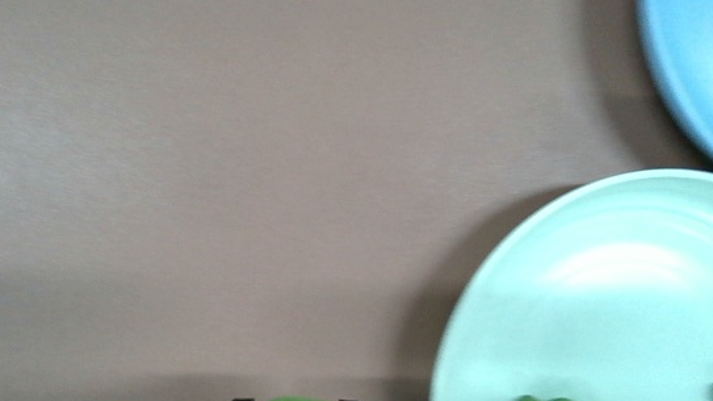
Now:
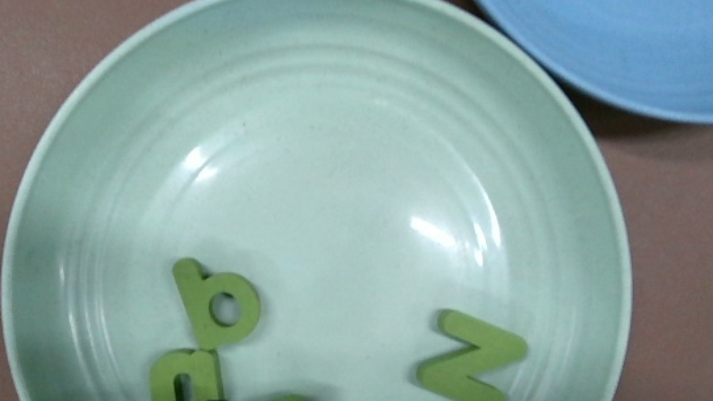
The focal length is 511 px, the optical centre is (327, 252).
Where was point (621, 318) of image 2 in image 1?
out of view
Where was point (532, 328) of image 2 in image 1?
out of view
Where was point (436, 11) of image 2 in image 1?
[700, 178]
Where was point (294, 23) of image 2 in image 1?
[585, 205]
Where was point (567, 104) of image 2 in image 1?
out of view
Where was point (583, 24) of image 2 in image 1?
out of view
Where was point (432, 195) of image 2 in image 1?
[691, 300]
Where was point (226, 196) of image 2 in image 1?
[542, 340]
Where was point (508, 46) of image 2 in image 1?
out of view
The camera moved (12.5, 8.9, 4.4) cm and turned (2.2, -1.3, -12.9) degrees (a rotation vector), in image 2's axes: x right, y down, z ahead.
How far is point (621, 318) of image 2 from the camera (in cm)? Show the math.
Same point in image 1: out of view, so can't triangulate
Estimated depth ≈ 16.3 cm
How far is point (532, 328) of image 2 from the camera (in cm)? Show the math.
Same point in image 1: out of view, so can't triangulate
Estimated depth ≈ 18.2 cm
